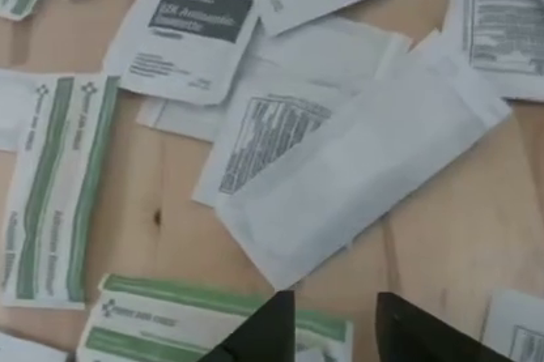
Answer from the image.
<question>If you faced the camera, which of your ears, left or right, would be nearer to the plain white packet at (428, 110)?</question>
<answer>Left</answer>
<question>If the box drawn around the narrow white-and-green strip packet at (64, 143) is expanded until it covers the plain white packet at (428, 110) too, which vertical edge of the box stays where it was, the right or left one?</question>
<answer>Left</answer>
<question>Which way, right or left, would I slide the gripper in a photo edit to move it toward the narrow white-and-green strip packet at (64, 143)?</question>
<answer>Left</answer>
